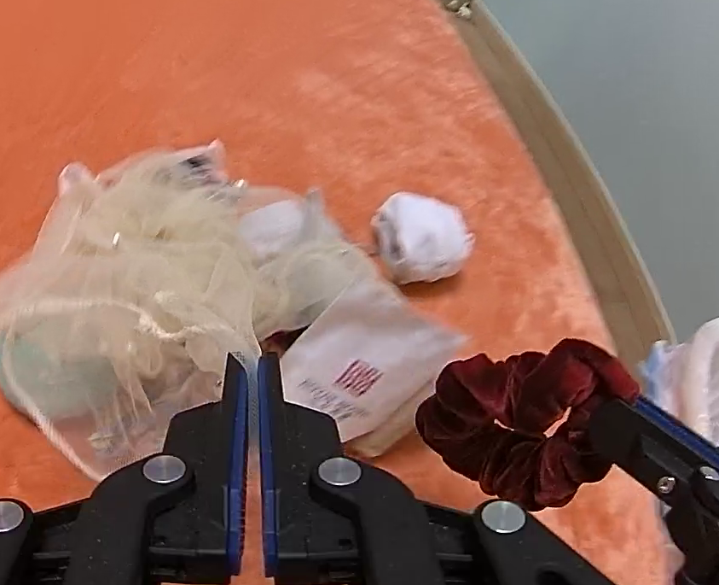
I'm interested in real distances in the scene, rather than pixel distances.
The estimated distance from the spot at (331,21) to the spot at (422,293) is 363 mm.
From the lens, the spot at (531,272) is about 416 mm away.
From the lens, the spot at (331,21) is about 542 mm away.
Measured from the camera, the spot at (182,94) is 395 mm away.
